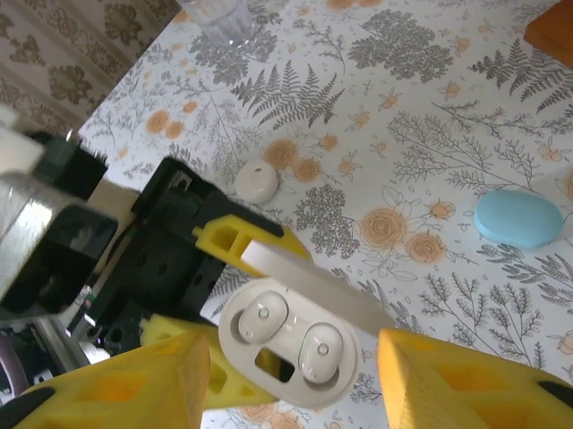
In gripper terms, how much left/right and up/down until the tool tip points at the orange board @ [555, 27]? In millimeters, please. Aiming the tool tip at the orange board @ [555, 27] without moving forward requires 250 millimeters to the right and 93 millimeters up.
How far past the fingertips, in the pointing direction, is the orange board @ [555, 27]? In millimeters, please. The along-axis distance from the fingertips to the orange board @ [555, 27] works out to 296 millimeters.
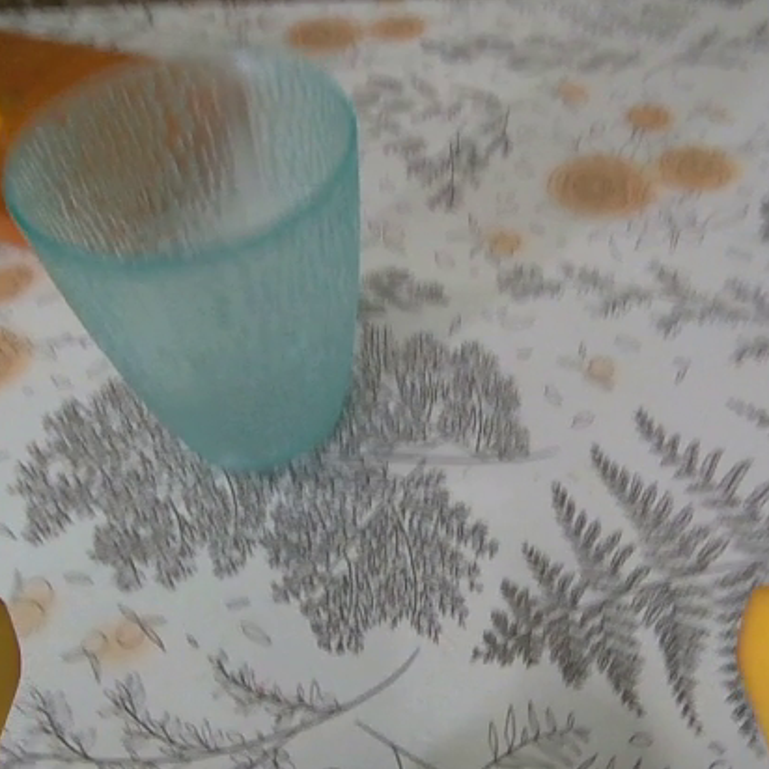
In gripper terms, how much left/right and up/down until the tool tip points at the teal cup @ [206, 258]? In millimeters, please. Aiming the tool tip at the teal cup @ [206, 258] without moving forward requires 31 millimeters to the left and 30 millimeters up.
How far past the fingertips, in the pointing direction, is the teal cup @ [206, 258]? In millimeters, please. The along-axis distance from the fingertips to the teal cup @ [206, 258] works out to 60 millimeters.
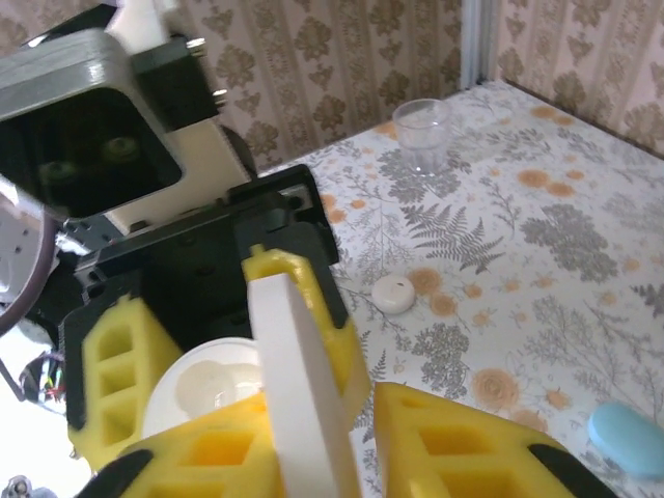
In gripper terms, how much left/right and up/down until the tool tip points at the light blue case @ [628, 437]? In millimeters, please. Aiming the tool tip at the light blue case @ [628, 437] without moving forward requires 230 millimeters to the right and 195 millimeters down.
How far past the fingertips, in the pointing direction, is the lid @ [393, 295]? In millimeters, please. The along-axis distance from the fingertips to the lid @ [393, 295] works out to 323 millimeters.
